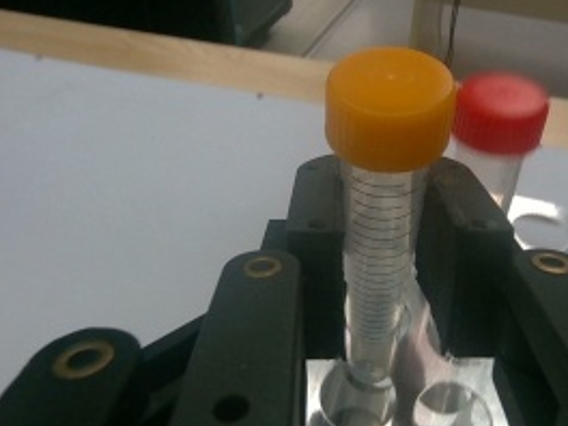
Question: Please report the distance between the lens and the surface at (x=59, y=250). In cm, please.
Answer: around 25.8 cm

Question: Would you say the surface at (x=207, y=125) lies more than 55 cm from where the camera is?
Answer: no

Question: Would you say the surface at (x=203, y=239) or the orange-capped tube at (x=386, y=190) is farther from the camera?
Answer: the surface at (x=203, y=239)

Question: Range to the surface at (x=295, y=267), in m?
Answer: around 0.074 m

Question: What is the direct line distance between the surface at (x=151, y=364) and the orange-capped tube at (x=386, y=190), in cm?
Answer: around 4.2 cm

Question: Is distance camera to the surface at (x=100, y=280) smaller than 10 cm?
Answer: no

